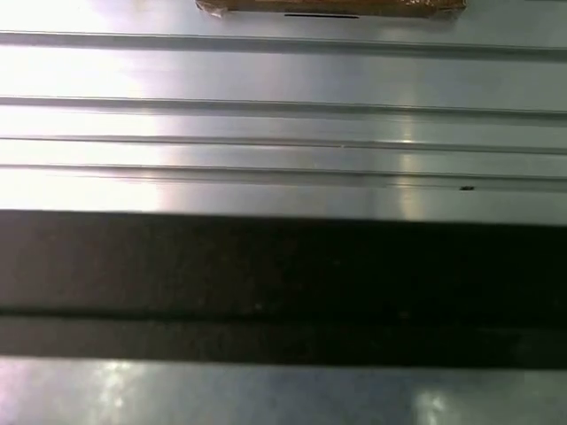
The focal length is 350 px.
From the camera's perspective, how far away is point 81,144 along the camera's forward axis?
0.697 ft

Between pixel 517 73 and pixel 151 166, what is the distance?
0.231 meters

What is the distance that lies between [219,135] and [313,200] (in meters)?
0.069

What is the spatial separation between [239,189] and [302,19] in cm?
10.9

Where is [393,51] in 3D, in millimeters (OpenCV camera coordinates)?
(68, -100, 212)

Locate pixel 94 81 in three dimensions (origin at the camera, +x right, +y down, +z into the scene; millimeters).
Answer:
(-114, -82, 211)

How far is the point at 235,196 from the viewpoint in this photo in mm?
213

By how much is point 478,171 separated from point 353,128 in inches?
3.19

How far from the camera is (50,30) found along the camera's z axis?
0.693ft

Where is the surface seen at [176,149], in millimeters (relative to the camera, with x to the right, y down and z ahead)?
(-64, -41, 213)

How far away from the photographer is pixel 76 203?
21.1cm

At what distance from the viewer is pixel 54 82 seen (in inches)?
8.31

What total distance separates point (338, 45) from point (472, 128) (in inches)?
3.80

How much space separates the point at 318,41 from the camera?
0.212 m

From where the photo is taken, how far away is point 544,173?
21.3cm

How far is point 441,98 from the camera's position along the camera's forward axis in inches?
8.39

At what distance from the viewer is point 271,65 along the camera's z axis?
212 millimetres

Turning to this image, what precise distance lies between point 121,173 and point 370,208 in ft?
0.500
